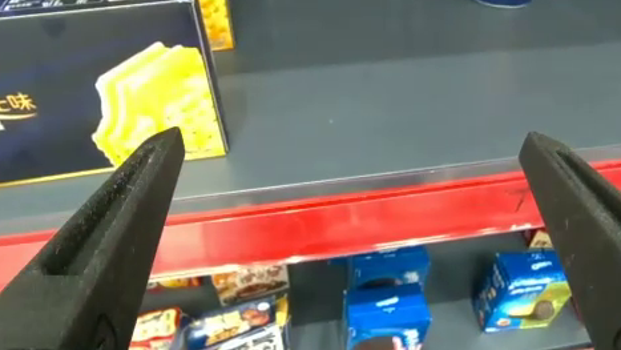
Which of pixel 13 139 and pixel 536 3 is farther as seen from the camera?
pixel 536 3

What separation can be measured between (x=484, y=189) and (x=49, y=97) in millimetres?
252

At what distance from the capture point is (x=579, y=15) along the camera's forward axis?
15.46 inches

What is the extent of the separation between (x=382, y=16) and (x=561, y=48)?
0.503ft

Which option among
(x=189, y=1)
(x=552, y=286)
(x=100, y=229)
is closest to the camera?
(x=100, y=229)

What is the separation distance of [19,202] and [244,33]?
21.7 centimetres

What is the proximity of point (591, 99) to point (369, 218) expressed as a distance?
0.639 ft

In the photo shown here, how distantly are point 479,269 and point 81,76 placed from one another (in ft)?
1.959

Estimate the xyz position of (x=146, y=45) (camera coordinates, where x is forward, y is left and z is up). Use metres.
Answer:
(0.217, 0.082, 0.065)

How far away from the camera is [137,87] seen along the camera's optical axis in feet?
0.762

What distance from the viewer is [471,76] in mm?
328

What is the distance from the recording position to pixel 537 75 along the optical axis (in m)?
0.329

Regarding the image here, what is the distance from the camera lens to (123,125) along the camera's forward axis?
24.8 cm

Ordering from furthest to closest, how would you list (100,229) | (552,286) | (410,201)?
(552,286), (410,201), (100,229)

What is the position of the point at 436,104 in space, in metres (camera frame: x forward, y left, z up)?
(0.307, -0.090, 0.050)

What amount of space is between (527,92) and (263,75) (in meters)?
0.197

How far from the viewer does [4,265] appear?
24.1 cm

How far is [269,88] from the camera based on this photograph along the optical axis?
12.69 inches

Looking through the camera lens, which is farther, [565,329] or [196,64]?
[565,329]

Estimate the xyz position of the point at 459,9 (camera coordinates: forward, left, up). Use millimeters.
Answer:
(399, -139, 154)

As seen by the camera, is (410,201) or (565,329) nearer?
(410,201)

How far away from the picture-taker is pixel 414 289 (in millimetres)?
504

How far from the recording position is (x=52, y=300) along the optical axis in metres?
0.073
